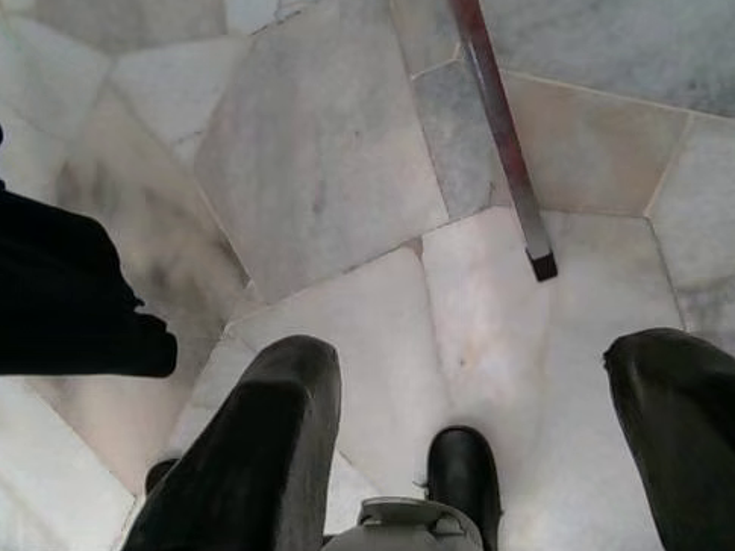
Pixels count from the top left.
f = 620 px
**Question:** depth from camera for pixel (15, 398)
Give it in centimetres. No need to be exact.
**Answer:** 80 centimetres.

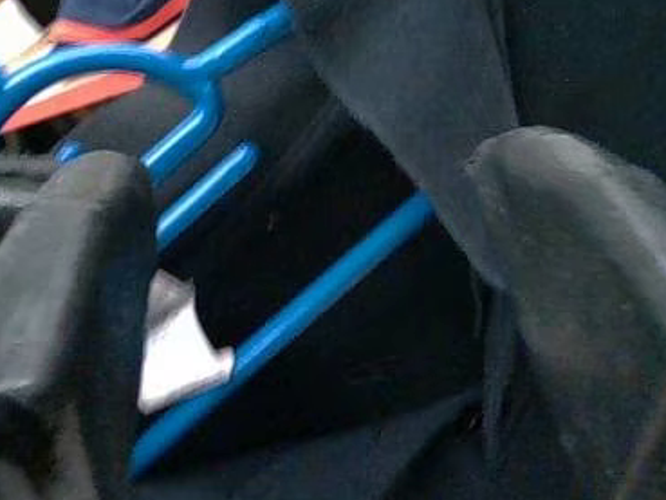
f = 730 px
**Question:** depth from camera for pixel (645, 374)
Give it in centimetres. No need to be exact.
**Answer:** 7 centimetres.

